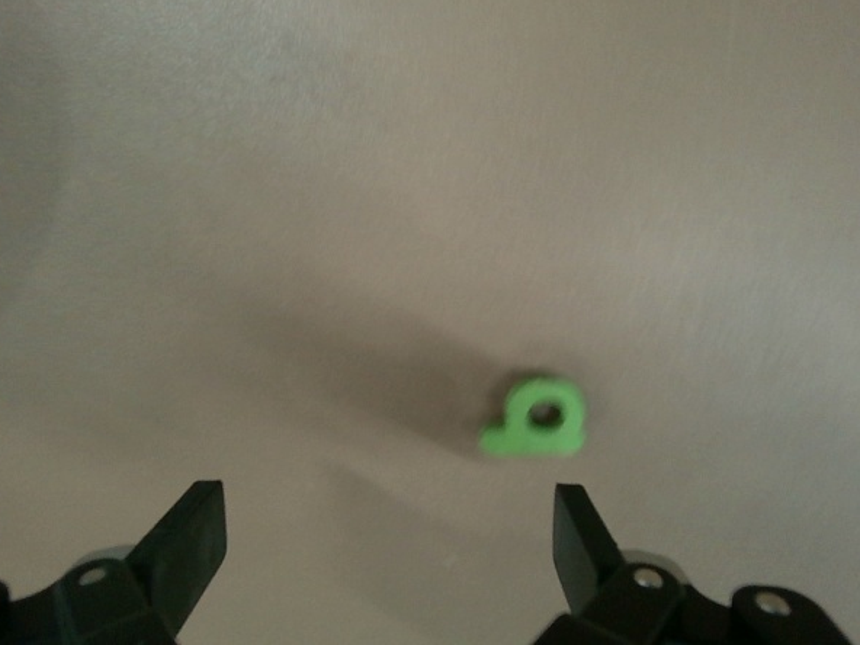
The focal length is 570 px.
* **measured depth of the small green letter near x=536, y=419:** 7.2 inches
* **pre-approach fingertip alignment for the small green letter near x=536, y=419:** 1.8 inches right and 0.9 inches up
